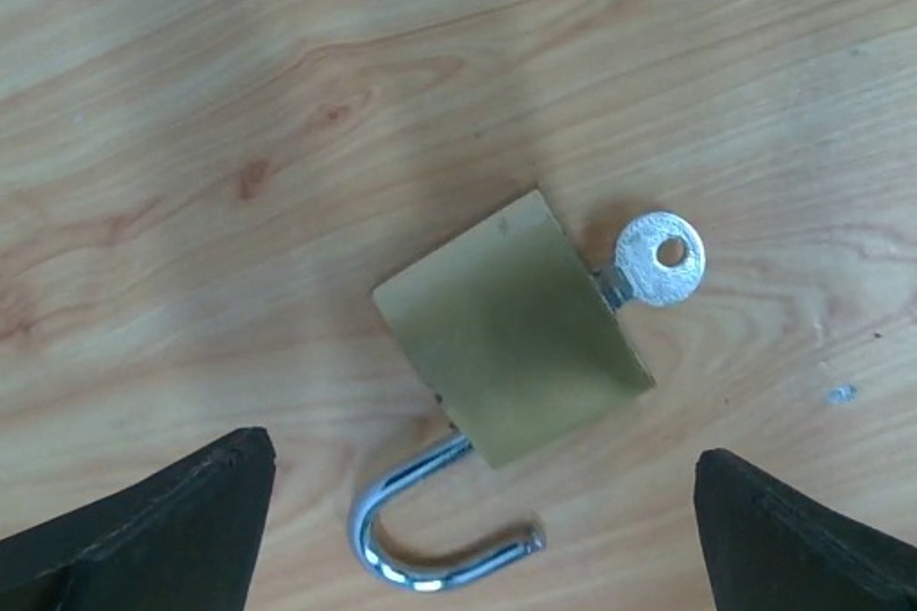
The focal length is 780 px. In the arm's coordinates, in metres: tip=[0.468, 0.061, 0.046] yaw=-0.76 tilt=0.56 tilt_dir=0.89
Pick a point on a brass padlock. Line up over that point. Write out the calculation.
Brass padlock: at (500, 307)
Where the gripper would land: (485, 425)
Gap right in the picture: about 0.003 m
Gap up in the picture: about 0.026 m
Picture right, in the arm's axes = (cos(yaw), sin(yaw)) = (cos(-0.76), sin(-0.76)) = (0.725, -0.689)
Picture up, in the arm's axes = (-sin(yaw), cos(yaw)) = (0.689, 0.725)
Move = gap right * picture right + gap up * picture up = 0.003 * (0.725, -0.689) + 0.026 * (0.689, 0.725) = (0.020, 0.017) m
Goal = tip + move = (0.468, 0.061) + (0.020, 0.017) = (0.488, 0.078) m
Length of the move = sqrt(0.020^2 + 0.017^2) = 0.026 m
Lined up to begin with (within 0.02 m)? 0.026 >= 0.02, so no
